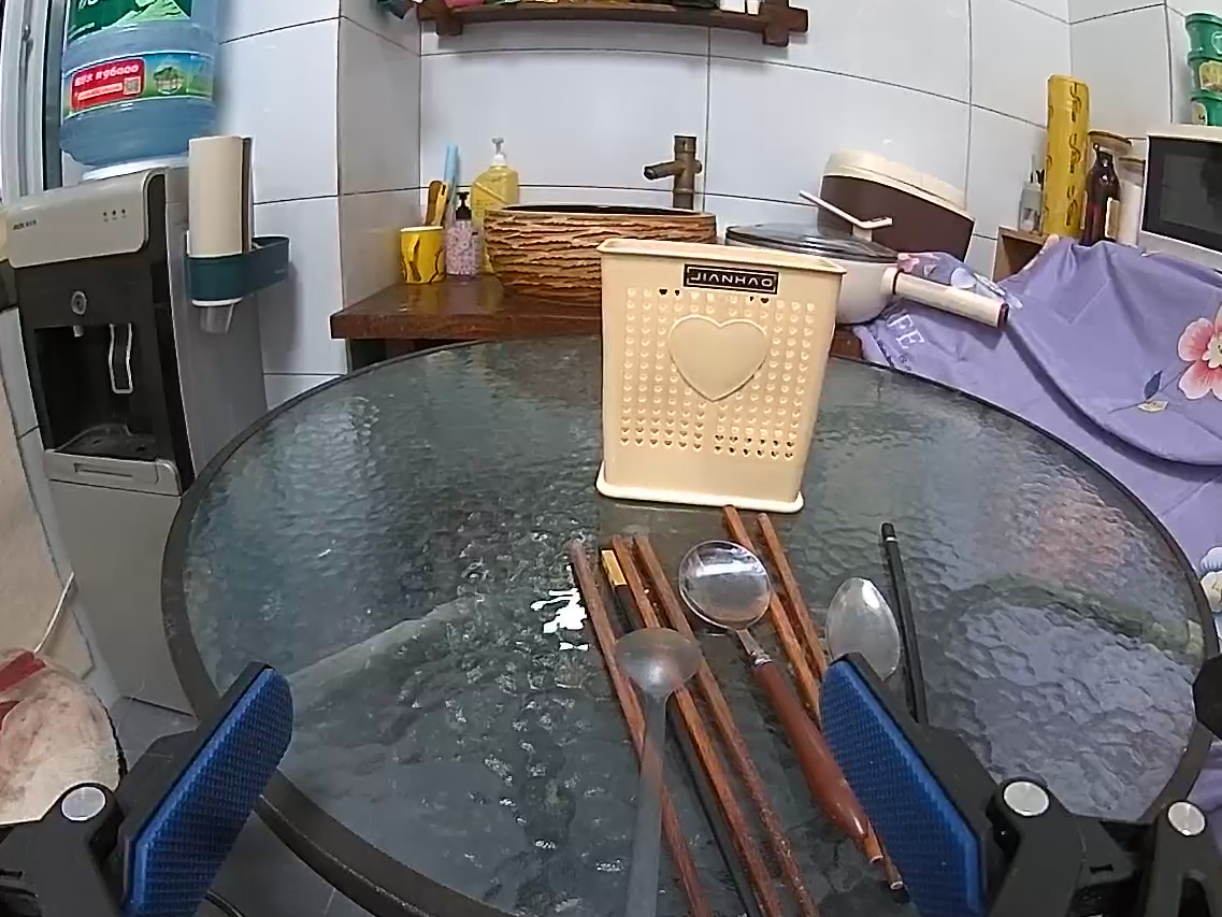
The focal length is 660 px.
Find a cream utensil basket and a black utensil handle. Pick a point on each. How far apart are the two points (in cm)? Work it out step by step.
Cream utensil basket: pixel (717, 340), depth ≈ 36.1 cm
Black utensil handle: pixel (890, 539), depth ≈ 36.2 cm
Offset across the image ≈ 16.0 cm
Depth offset = 36.2 − 36.1 = 0.1 cm
Total distance = √(offset across the image² + depth offset²) = √(16.0² + 0.1²) = 16.0 cm
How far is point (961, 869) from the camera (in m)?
0.058
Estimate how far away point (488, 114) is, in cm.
120.8
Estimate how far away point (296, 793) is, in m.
0.203
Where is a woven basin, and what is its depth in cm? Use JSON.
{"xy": [544, 253], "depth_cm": 92.6}
